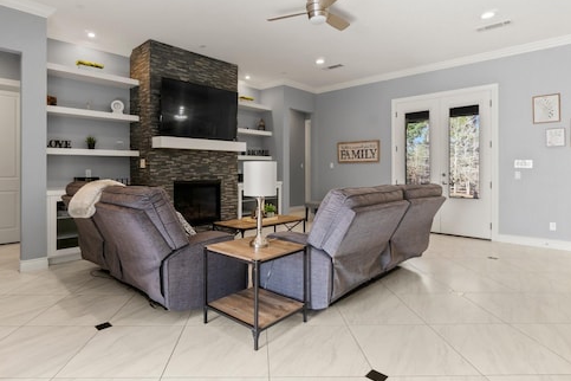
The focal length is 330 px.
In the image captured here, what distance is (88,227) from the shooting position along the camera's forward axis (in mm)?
3053

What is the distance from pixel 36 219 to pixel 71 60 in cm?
236

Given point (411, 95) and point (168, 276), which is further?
point (411, 95)

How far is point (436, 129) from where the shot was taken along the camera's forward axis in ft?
18.9

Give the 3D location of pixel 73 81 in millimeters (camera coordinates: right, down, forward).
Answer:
(-2976, -1537, 4432)

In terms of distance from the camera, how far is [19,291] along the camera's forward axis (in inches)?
115

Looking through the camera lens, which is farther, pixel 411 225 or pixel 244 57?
pixel 244 57

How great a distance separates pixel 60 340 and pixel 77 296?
2.62ft

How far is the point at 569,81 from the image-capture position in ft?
15.3

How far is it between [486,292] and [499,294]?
0.10 m

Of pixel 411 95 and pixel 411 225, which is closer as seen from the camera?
pixel 411 225

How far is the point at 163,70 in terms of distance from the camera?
470 cm

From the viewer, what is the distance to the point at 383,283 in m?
3.36

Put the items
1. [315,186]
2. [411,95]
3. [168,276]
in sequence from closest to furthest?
[168,276], [411,95], [315,186]

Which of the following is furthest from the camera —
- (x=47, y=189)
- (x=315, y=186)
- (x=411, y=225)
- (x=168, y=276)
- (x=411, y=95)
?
(x=315, y=186)

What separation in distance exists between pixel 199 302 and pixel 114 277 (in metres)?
1.28

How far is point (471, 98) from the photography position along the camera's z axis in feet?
17.7

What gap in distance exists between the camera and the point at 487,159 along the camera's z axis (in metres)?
5.33

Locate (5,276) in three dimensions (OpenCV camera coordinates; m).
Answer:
(-2.87, 0.87, 3.30)

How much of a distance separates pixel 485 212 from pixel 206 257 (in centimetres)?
472

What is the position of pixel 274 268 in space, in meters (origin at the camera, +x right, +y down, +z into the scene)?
(-0.09, 0.60, 2.64)

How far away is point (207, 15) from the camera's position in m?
3.80

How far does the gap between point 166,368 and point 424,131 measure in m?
5.43
